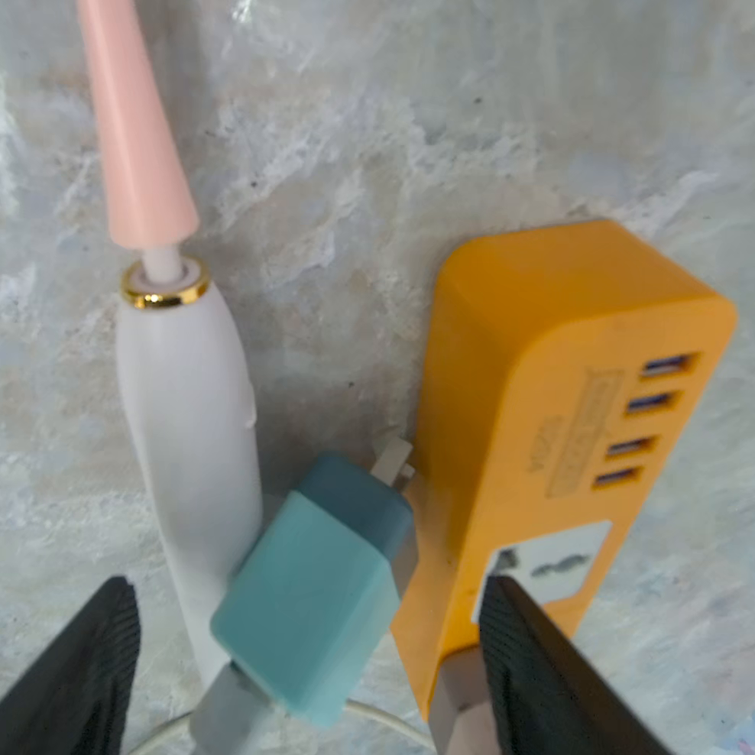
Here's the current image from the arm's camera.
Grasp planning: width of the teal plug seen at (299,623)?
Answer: Around 3.4 cm.
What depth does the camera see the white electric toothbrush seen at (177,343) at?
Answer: Around 8.3 cm.
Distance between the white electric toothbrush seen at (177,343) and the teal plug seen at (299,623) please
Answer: Around 6.1 cm.
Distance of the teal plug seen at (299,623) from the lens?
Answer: Around 10.3 cm.
